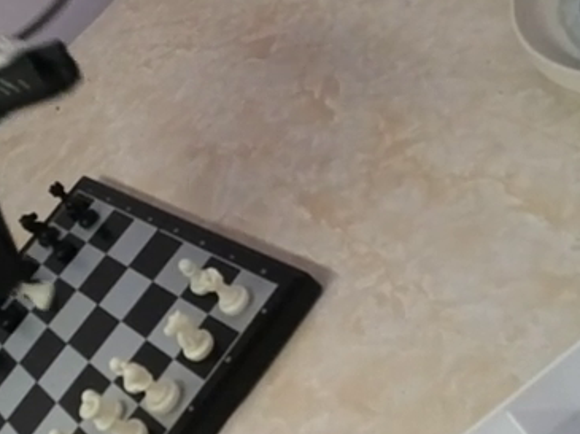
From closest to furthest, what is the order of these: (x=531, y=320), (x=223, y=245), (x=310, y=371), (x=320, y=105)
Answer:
(x=531, y=320)
(x=310, y=371)
(x=223, y=245)
(x=320, y=105)

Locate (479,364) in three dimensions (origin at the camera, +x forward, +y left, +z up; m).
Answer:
(0.357, -0.085, -0.066)

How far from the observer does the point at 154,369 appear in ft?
1.463

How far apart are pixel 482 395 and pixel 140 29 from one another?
0.584 metres

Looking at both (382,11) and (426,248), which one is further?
(382,11)

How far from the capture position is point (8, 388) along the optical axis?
50.9cm

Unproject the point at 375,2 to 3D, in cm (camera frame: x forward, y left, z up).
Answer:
(59.2, -6.5, 15.9)

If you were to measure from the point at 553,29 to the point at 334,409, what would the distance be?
24.6 cm

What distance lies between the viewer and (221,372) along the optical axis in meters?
0.416

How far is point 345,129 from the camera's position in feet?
1.695

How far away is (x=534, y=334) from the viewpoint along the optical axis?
352 millimetres

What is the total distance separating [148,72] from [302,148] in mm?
261

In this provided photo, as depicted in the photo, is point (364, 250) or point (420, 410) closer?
point (420, 410)

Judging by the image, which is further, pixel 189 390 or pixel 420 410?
pixel 189 390

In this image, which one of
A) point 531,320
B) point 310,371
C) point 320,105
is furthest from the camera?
point 320,105

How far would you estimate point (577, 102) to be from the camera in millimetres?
421

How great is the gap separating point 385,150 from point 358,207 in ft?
0.141

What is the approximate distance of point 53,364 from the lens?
50.0 cm

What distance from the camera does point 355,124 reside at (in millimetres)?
513

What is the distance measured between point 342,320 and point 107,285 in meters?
0.180

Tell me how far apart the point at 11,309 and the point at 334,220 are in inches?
10.10

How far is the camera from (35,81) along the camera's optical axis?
0.363 metres

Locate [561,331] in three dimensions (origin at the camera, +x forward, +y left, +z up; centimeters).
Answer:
(34.5, -11.9, -5.0)
